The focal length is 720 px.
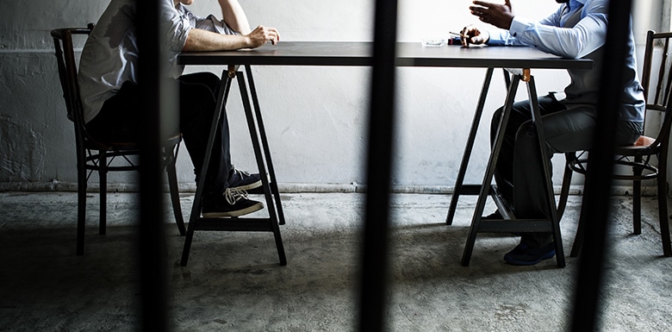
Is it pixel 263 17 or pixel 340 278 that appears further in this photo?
pixel 263 17

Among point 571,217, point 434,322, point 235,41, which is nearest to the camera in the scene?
point 434,322

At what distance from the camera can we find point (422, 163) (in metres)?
3.98

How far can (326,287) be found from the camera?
8.66ft

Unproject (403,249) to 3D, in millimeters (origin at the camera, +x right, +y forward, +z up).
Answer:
(287, 3057, -355)

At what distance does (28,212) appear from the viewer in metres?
3.55

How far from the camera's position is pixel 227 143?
3.23 m

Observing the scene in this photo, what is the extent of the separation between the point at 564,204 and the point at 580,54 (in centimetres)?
78

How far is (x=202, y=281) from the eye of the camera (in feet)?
8.78

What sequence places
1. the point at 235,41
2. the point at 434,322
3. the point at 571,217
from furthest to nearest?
the point at 571,217
the point at 235,41
the point at 434,322

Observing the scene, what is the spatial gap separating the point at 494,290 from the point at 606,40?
2156 millimetres

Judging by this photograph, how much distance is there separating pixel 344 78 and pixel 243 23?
28.9 inches

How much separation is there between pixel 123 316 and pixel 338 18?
207 cm

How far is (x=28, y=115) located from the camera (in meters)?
3.84

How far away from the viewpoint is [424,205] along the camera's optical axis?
3.74 m

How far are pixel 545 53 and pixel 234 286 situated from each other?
1.49 m

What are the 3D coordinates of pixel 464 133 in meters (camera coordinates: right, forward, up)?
(0.70, 3.94, 0.18)

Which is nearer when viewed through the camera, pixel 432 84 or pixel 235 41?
pixel 235 41

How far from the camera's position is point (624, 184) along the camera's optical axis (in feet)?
13.2

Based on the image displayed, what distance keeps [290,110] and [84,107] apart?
4.45 feet

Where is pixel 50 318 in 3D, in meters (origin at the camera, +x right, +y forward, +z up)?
(-0.92, 2.32, -0.49)

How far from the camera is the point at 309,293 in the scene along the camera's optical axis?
2.57 m

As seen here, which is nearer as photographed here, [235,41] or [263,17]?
[235,41]
